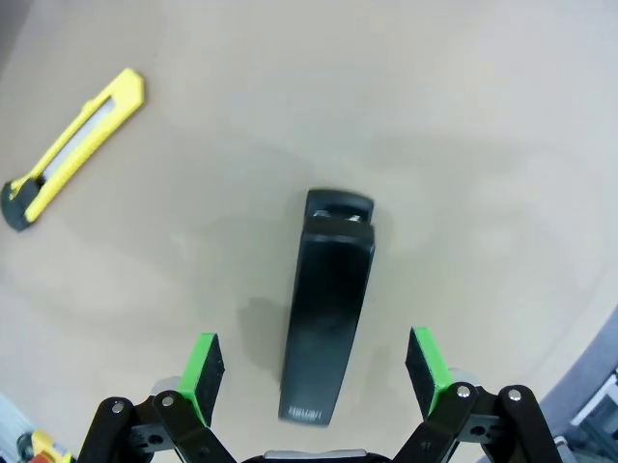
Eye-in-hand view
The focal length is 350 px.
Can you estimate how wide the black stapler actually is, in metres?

0.027

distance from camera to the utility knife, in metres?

0.169

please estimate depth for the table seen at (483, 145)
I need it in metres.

0.159

